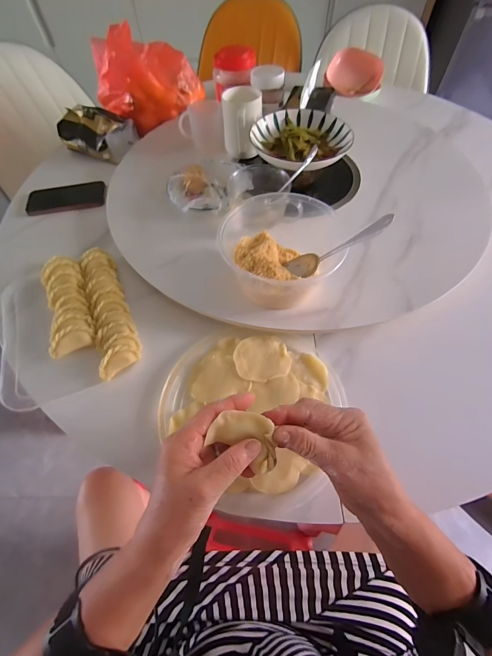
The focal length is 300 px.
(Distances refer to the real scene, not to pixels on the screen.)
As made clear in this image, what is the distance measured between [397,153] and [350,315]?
0.46 meters

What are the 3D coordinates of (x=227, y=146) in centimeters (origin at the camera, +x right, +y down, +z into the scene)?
(-3.9, -39.1, 63.8)

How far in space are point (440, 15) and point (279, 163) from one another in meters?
1.76

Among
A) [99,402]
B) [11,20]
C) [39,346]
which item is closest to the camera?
[99,402]

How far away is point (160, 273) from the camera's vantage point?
0.49 m

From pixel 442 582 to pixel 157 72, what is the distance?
105.0 centimetres

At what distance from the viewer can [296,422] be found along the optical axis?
0.27 metres

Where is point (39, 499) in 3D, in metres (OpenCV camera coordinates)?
(-0.754, 0.628, 1.081)

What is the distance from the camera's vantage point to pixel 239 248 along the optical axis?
0.44 meters

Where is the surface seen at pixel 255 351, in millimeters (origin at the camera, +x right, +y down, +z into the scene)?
(14, 33, 424)

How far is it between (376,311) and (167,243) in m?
0.36

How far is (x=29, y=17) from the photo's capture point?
1.47 meters

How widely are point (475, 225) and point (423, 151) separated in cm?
25.6

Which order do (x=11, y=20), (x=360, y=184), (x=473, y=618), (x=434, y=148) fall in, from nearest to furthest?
(x=473, y=618) < (x=360, y=184) < (x=434, y=148) < (x=11, y=20)

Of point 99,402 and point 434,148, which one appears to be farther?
point 434,148

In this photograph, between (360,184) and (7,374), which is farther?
(360,184)

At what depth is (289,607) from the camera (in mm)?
451

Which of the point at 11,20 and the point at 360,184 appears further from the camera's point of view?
the point at 11,20

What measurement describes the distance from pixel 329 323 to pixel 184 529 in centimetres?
30.3

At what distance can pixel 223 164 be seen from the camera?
1.992 feet

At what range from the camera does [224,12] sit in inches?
47.05

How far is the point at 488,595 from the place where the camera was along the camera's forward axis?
23.7 cm

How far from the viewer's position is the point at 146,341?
440mm
